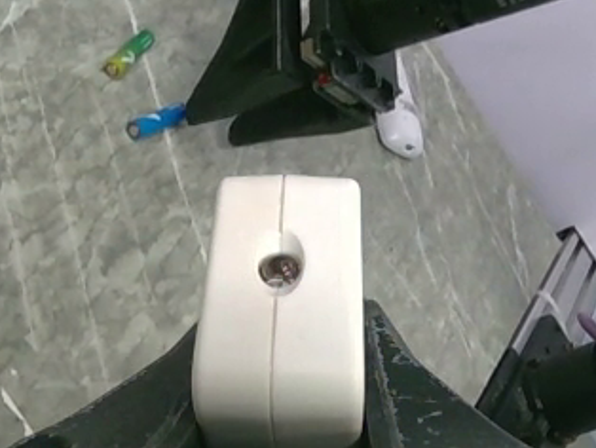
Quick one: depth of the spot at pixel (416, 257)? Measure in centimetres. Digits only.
55.2
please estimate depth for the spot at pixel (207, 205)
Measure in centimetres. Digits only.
41.8
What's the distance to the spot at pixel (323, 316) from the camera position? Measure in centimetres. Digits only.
8.6
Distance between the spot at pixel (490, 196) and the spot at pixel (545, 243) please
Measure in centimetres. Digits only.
9.7
